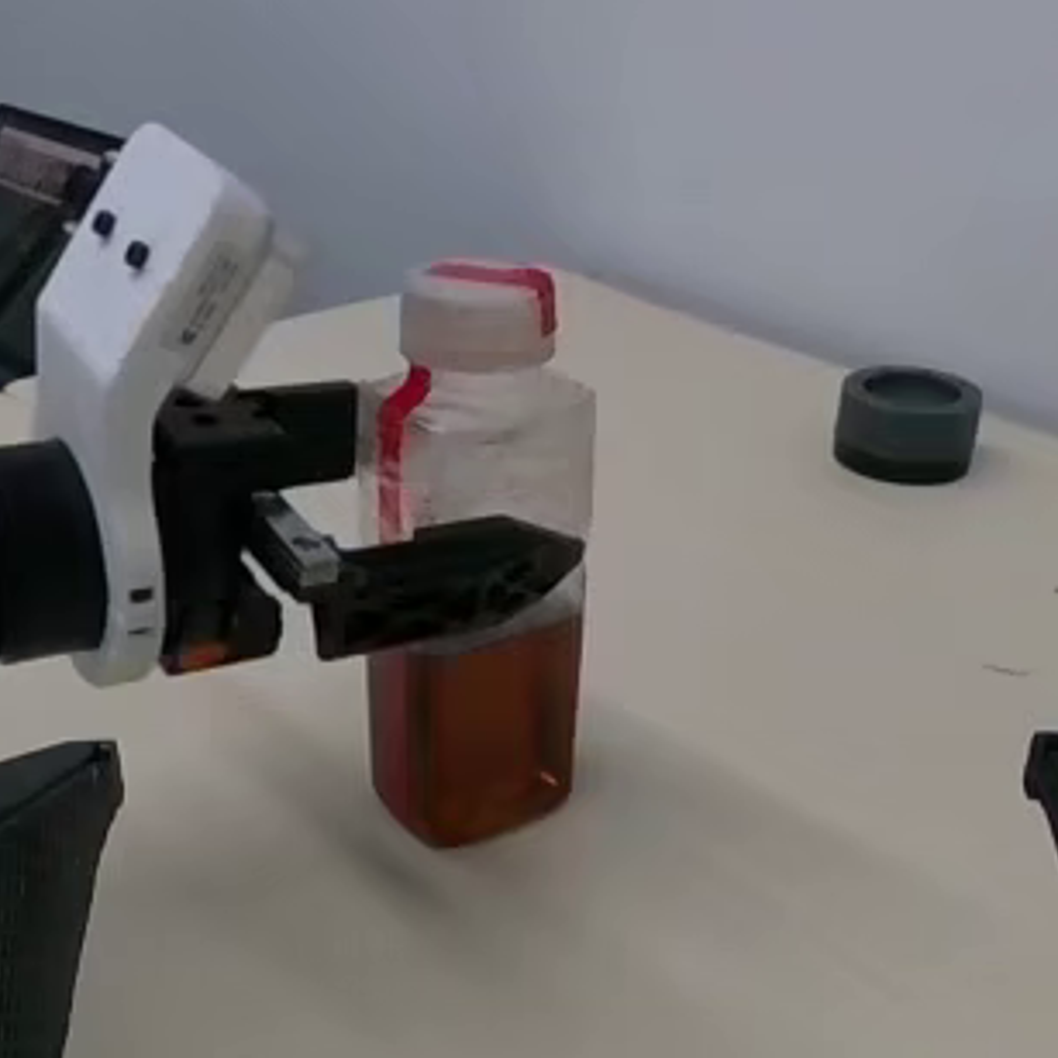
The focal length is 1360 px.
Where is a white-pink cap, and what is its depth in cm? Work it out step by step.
Location: (477, 318)
Edges: (401, 315), (556, 315)
Apparent size = 556 - 401 = 155 px
Actual size ~ 3.6 cm
Depth = focal length * actual size / apparent size = 1360 * 3.6 / 155 = 31.6 cm
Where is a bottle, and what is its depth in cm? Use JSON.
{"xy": [477, 432], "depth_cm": 31.1}
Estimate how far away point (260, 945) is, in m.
0.357
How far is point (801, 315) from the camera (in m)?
0.739
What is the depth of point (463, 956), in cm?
35.4
